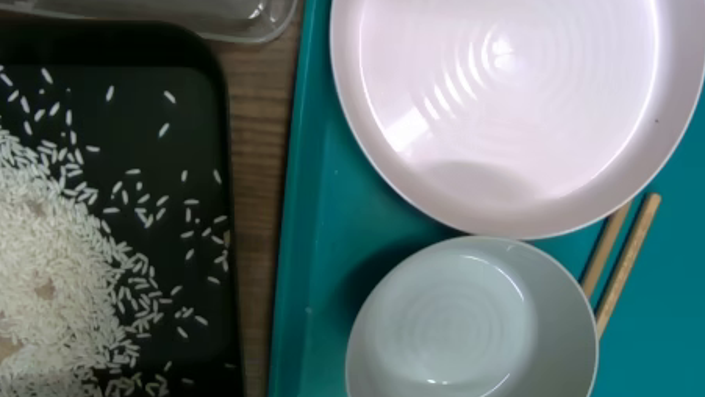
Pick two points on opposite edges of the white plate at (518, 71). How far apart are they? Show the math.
Real size ~ 17.7 cm
Edge pixels: (341, 103), (696, 103)
Apparent size = 696 - 341 = 355 px
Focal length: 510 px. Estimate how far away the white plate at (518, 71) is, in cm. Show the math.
Depth = focal length * real size / apparent size = 510 * 17.7 / 355 = 25.4 cm
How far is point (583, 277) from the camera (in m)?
0.280
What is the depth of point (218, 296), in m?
0.258
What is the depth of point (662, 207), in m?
0.282
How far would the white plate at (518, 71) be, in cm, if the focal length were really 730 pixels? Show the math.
Depth = focal length * real size / apparent size = 730 * 17.7 / 355 = 36.4 cm
